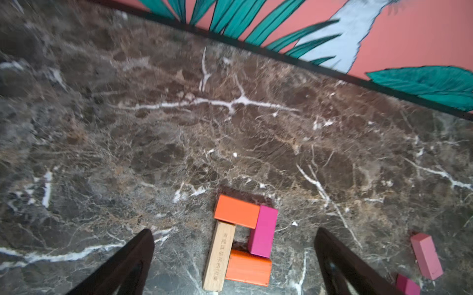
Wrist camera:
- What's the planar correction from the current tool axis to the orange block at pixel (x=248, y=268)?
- right: 2.1 cm / down: 14.7 cm
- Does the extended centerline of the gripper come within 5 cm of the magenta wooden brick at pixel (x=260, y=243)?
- nope
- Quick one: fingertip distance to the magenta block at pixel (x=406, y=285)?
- 36.6 cm
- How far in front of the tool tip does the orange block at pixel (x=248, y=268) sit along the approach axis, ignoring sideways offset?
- 6.2 cm
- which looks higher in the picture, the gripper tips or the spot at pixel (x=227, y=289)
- the gripper tips
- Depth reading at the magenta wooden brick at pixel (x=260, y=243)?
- 22.5 cm
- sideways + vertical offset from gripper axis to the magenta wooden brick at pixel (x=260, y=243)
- right: 3.8 cm / down: 12.7 cm
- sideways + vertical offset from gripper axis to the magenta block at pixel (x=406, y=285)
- right: 28.0 cm / down: 22.3 cm
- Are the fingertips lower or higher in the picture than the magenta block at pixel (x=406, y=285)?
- higher
